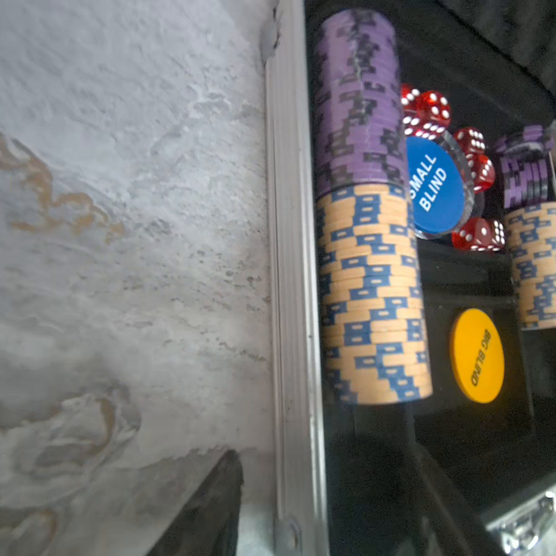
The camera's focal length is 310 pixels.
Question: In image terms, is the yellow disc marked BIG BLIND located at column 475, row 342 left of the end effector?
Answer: Nope.

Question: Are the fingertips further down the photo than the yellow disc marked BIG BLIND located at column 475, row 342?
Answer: Yep.

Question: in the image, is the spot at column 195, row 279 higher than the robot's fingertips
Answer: Yep.

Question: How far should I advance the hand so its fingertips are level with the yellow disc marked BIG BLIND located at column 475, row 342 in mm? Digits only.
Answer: 74

